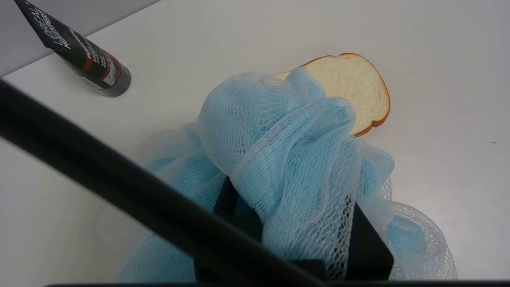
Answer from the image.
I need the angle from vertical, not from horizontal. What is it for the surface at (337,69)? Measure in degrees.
89°
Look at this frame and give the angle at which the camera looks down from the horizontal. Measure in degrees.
77°
